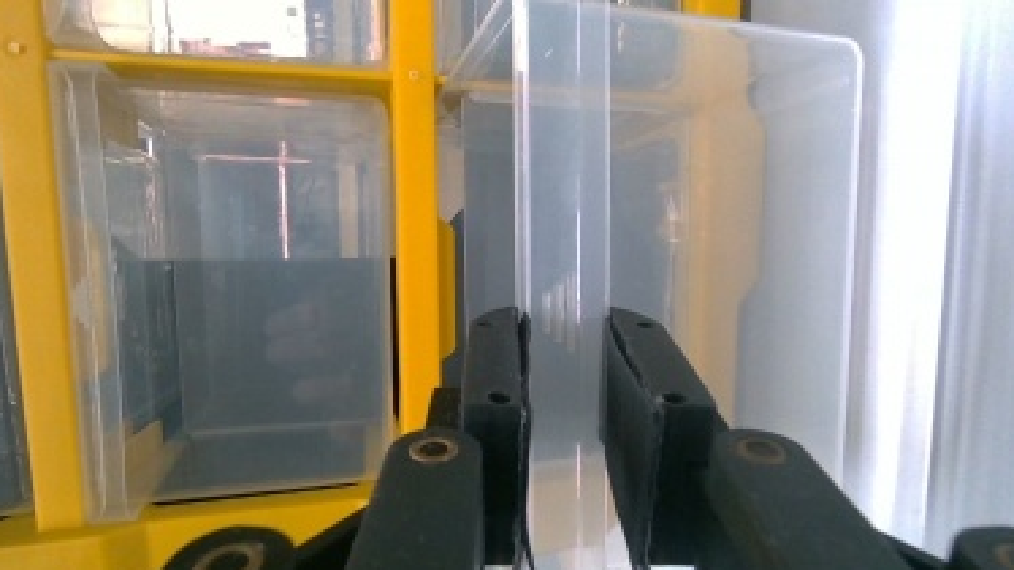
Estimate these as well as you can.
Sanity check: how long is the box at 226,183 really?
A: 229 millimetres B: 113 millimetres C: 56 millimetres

B

